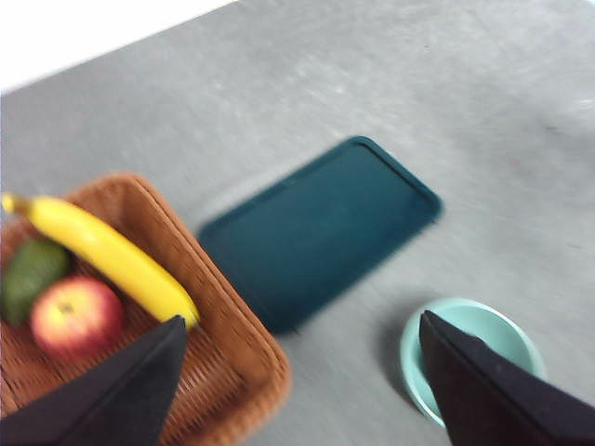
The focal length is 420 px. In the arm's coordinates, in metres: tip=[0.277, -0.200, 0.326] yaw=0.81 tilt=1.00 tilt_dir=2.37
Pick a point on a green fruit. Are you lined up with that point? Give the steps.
Green fruit: at (31, 275)
Going straight down, the gripper lands: below the picture
Gap right in the picture: about -0.242 m
Gap up in the picture: about 0.140 m
Picture right, in the arm's axes = (cos(yaw), sin(yaw)) = (cos(0.81), sin(0.81)) = (0.689, 0.724)
Picture up, in the arm's axes = (-sin(yaw), cos(yaw)) = (-0.724, 0.689)
Move = gap right * picture right + gap up * picture up = -0.242 * (0.689, 0.724) + 0.140 * (-0.724, 0.689) = (-0.268, -0.079) m
Target = tip + move = (0.277, -0.200) + (-0.268, -0.079) = (0.009, -0.279) m
Distance to move = sqrt((-0.268)^2 + (-0.079)^2) = 0.279 m
Lined up (within 0.02 m)? 0.279 >= 0.02, so no
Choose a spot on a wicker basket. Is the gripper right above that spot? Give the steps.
Wicker basket: at (232, 372)
Going straight down, the gripper lands: below the picture
Gap right in the picture: about -0.064 m
Gap up in the picture: about 0.074 m
Picture right, in the arm's axes = (cos(yaw), sin(yaw)) = (cos(0.81), sin(0.81)) = (0.689, 0.724)
Picture up, in the arm's axes = (-sin(yaw), cos(yaw)) = (-0.724, 0.689)
Move = gap right * picture right + gap up * picture up = -0.064 * (0.689, 0.724) + 0.074 * (-0.724, 0.689) = (-0.098, 0.005) m
Target = tip + move = (0.277, -0.200) + (-0.098, 0.005) = (0.179, -0.195) m
Distance to move = sqrt((-0.098)^2 + 0.005^2) = 0.098 m
Lined up (within 0.02 m)? 0.098 >= 0.02, so no
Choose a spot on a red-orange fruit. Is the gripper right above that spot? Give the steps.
Red-orange fruit: at (76, 315)
Going straight down, the gripper lands: below the picture
Gap right in the picture: about -0.185 m
Gap up in the picture: about 0.097 m
Picture right, in the arm's axes = (cos(yaw), sin(yaw)) = (cos(0.81), sin(0.81)) = (0.689, 0.724)
Picture up, in the arm's axes = (-sin(yaw), cos(yaw)) = (-0.724, 0.689)
Move = gap right * picture right + gap up * picture up = -0.185 * (0.689, 0.724) + 0.097 * (-0.724, 0.689) = (-0.198, -0.067) m
Target = tip + move = (0.277, -0.200) + (-0.198, -0.067) = (0.079, -0.267) m
Distance to move = sqrt((-0.198)^2 + (-0.067)^2) = 0.209 m
Lined up (within 0.02 m)? 0.209 >= 0.02, so no
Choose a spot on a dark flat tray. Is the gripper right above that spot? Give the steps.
Dark flat tray: at (321, 227)
Going straight down, the gripper lands: below the picture
Gap right in the picture: about 0.022 m
Gap up in the picture: about 0.242 m
Picture right, in the arm's axes = (cos(yaw), sin(yaw)) = (cos(0.81), sin(0.81)) = (0.689, 0.724)
Picture up, in the arm's axes = (-sin(yaw), cos(yaw)) = (-0.724, 0.689)
Move = gap right * picture right + gap up * picture up = 0.022 * (0.689, 0.724) + 0.242 * (-0.724, 0.689) = (-0.160, 0.183) m
Target = tip + move = (0.277, -0.200) + (-0.160, 0.183) = (0.117, -0.017) m
Distance to move = sqrt((-0.160)^2 + 0.183^2) = 0.243 m
Lined up (within 0.02 m)? 0.243 >= 0.02, so no
